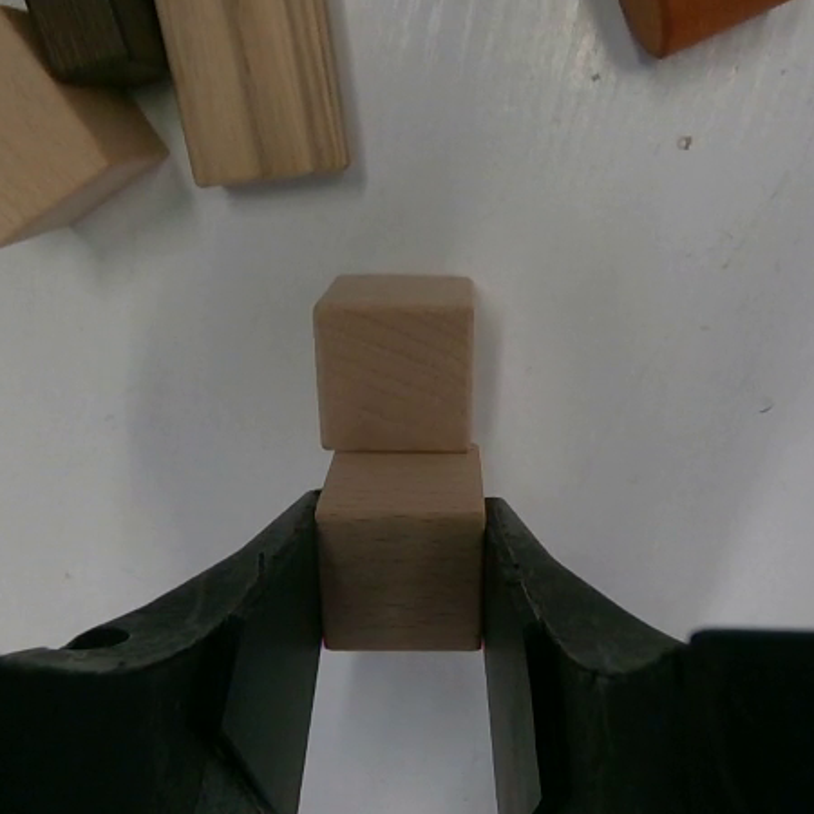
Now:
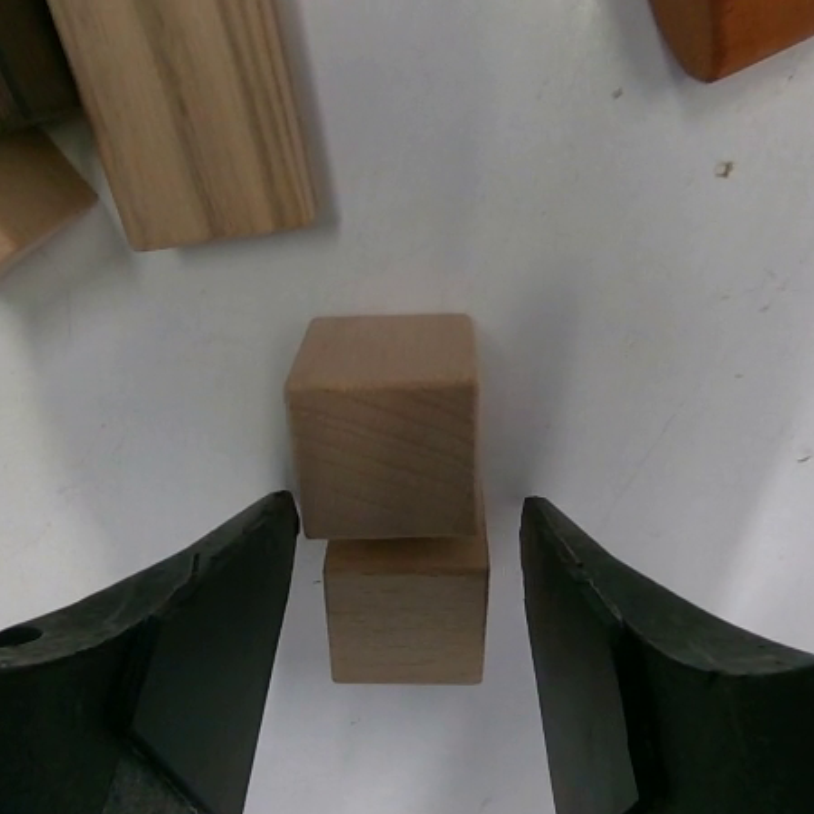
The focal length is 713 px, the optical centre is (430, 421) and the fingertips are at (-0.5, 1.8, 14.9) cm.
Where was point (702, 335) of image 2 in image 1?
[671, 289]
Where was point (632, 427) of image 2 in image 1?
[612, 373]
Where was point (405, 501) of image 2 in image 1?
[408, 414]
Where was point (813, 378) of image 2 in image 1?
[769, 333]
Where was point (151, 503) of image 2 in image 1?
[186, 433]
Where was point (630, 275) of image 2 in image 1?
[608, 233]
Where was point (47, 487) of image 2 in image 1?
[99, 413]
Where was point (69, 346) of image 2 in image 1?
[132, 282]
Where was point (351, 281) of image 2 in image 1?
[373, 230]
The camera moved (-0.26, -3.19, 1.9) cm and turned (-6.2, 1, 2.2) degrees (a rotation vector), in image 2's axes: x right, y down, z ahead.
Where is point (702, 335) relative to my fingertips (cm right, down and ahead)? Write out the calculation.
Same point in image 1: (671, 289)
Lens distortion: small
Corrected for the turn = (671, 289) rotated by (6.2, -1, -2.2) degrees = (657, 199)
Disparity in y = 199 - 335 = -136 px
Pixels from centre = 199 - 421 = -222 px
Depth = (focal length * move down - pixels from centre * move ahead) / disparity = (713 * (-3.19) - (-222) * 1.9) / (-136) = (-2274.47 - (-421.8)) / (-136) = -1852.67 / (-136) = 13.6 cm
Right of the camera = (x - centre x) * depth / focal length = (702 - 430) * 13.6 / 713 = 5.2 cm
Down from the camera = (y - centre y) * depth / focal length = (335 - 421) * 13.6 / 713 = -1.6 cm
From the fingertips = (right, down, depth) - fingertips = (5.2, -1.6, 13.6) - (-0.5, 1.8, 14.9) = (5.7, -3.4, -1.3) cm
Is that point where the fingertips would close? no
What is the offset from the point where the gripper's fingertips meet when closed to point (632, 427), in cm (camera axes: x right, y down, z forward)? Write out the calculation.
Same point in image 1: (612, 373)
Lens distortion: small
Corrected for the turn = (612, 373) rotated by (6.2, -1, -2.2) degrees = (598, 288)
Disparity in y = 288 - 427 = -139 px
Pixels from centre = 288 - 421 = -133 px
Depth = (focal length * move down - pixels from centre * move ahead) / disparity = (713 * (-3.19) - (-133) * 1.9) / (-139) = (-2274.47 - (-252.7)) / (-139) = -2021.77 / (-139) = 14.5 cm
Right of the camera = (x - centre x) * depth / focal length = (632 - 430) * 14.5 / 713 = 4.1 cm
Down from the camera = (y - centre y) * depth / focal length = (427 - 421) * 14.5 / 713 = 0.1 cm
From the fingertips = (right, down, depth) - fingertips = (4.1, 0.1, 14.5) - (-0.5, 1.8, 14.9) = (4.6, -1.7, -0.4) cm
Is that point where the fingertips would close? maybe
